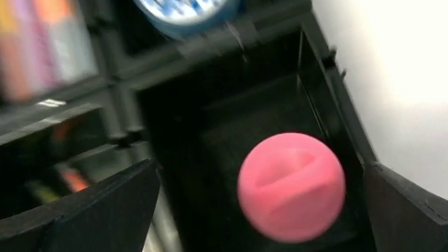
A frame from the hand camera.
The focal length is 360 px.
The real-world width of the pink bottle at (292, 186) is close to 4 centimetres.
